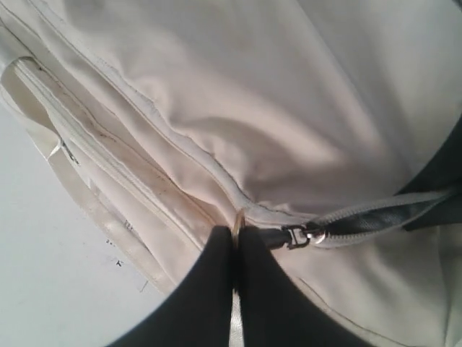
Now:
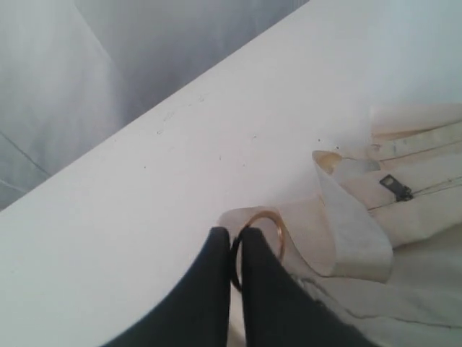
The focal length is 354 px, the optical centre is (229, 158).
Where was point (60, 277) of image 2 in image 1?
out of view
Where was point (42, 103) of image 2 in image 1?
out of view
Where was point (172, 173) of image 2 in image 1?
out of view
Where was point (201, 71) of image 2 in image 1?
out of view
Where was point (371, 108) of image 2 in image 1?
out of view
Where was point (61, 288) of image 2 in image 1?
out of view
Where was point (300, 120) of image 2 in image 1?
out of view
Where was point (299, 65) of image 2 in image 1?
out of view
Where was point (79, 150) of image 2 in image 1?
out of view
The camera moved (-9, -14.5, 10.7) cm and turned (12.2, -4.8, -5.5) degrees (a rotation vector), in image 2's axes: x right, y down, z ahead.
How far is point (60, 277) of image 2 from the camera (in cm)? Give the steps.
Match in image 1: out of view, so can't triangulate
Estimated depth ≈ 37.6 cm
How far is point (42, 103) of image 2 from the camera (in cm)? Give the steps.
Match in image 1: out of view, so can't triangulate
Estimated depth ≈ 43.0 cm
